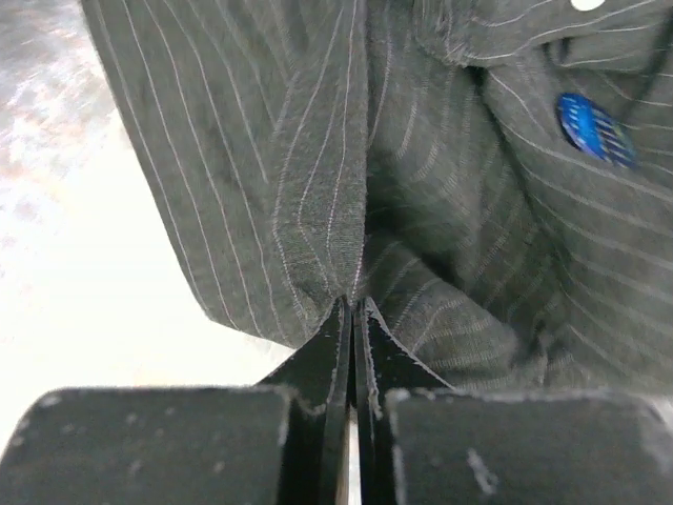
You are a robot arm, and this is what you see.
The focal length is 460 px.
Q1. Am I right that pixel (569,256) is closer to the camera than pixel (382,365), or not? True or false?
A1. false

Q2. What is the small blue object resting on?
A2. The dark striped fabric

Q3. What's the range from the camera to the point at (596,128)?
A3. 20.3 centimeters

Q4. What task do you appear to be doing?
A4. I seem to be gripping and handling a striped garment, perhaps to fold or straighten it.

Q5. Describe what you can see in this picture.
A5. A dark grey garment with thin light stripes lies crumpled on a pale surface, with a small blue item on it and the black gripper's tips at the cloth.

